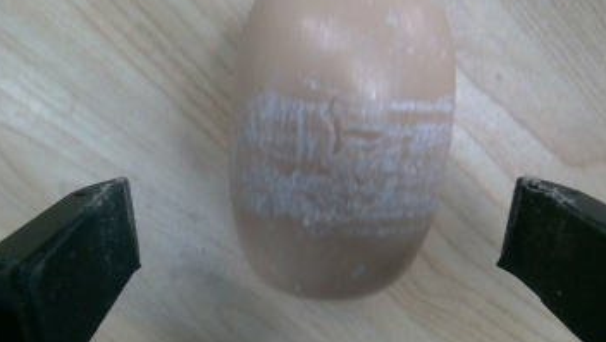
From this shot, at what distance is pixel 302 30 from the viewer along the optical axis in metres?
0.086

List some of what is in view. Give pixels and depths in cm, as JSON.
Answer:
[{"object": "soap", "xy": [340, 134], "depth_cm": 8.8}]

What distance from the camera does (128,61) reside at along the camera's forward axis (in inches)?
4.36

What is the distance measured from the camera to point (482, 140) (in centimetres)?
11.8

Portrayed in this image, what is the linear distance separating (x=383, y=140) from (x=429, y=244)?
56 mm

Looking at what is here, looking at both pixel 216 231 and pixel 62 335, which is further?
pixel 216 231

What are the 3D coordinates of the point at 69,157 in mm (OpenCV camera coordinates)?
(-75, -4, 119)

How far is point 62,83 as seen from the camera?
11.2cm

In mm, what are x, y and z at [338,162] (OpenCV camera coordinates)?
(8, -2, 89)

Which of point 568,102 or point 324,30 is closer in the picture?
point 324,30

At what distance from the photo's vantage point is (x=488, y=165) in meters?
0.120

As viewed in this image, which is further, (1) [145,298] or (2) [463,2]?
(1) [145,298]

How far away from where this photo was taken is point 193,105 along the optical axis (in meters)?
0.114

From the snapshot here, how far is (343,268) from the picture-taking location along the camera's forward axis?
0.099m

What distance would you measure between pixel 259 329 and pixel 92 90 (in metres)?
0.099

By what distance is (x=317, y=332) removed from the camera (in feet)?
0.449

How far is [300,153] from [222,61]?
4.3cm

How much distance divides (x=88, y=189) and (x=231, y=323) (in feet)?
0.262
